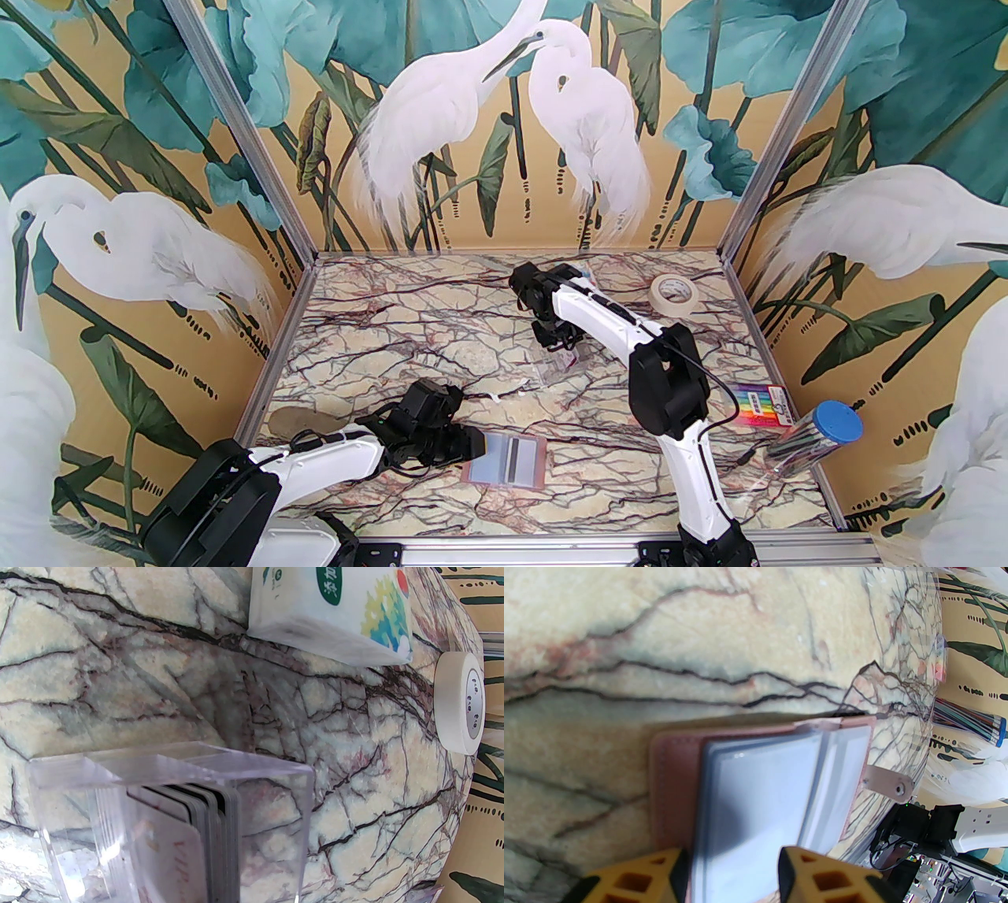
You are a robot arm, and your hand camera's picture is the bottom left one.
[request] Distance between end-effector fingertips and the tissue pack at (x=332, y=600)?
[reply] 12.6 cm
